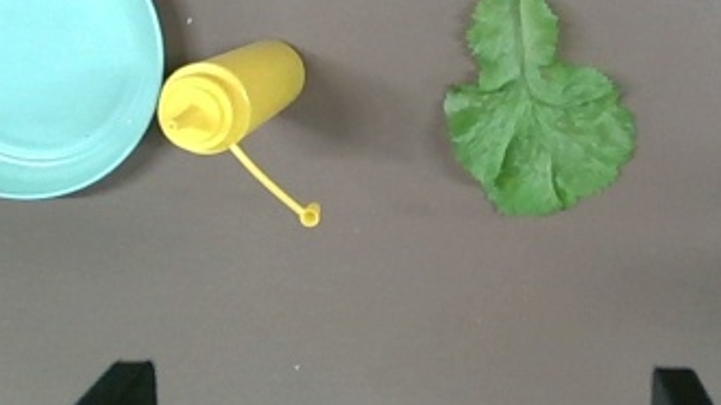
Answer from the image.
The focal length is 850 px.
Poking the yellow squeeze bottle @ column 216, row 99 so it drifts toward the green lettuce leaf: right or left side, as the camera sees it?
left
If a sheet were pulled sideways across the picture so it covered the yellow squeeze bottle @ column 216, row 99 before the green lettuce leaf, which side would it come from, left or right?
left
